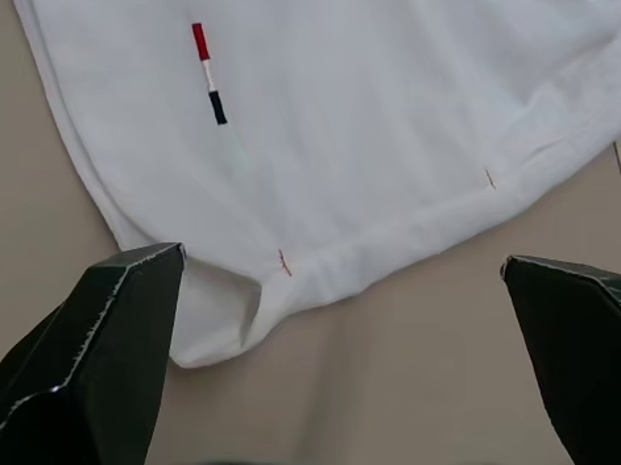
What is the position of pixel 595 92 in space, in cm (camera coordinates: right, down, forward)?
(14.9, -7.3, 27.2)

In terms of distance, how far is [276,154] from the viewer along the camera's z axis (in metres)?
0.189

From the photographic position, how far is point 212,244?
170 mm

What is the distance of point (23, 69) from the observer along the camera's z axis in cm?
15.0

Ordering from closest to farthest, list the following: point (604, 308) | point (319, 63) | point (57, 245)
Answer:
1. point (604, 308)
2. point (57, 245)
3. point (319, 63)

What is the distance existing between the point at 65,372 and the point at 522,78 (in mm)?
255

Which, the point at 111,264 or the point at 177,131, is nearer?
the point at 111,264

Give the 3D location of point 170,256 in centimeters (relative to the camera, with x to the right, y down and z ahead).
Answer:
(-2.6, 0.4, 9.6)

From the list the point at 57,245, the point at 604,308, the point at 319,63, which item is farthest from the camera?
the point at 319,63

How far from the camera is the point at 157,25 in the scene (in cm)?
17.0

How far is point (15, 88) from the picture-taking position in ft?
0.486

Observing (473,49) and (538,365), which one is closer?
(538,365)

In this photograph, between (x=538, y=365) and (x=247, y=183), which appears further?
(x=247, y=183)

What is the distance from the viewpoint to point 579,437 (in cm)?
7.6

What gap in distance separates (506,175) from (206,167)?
0.462 ft

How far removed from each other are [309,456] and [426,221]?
0.102m

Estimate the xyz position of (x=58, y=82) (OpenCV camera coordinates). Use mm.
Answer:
(-73, -44, 150)

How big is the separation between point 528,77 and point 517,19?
30mm

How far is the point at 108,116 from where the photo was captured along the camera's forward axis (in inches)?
6.14

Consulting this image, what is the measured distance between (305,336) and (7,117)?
0.375ft

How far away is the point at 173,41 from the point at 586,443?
6.31 inches

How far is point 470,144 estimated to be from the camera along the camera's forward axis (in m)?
0.234

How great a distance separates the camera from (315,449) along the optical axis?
0.175m
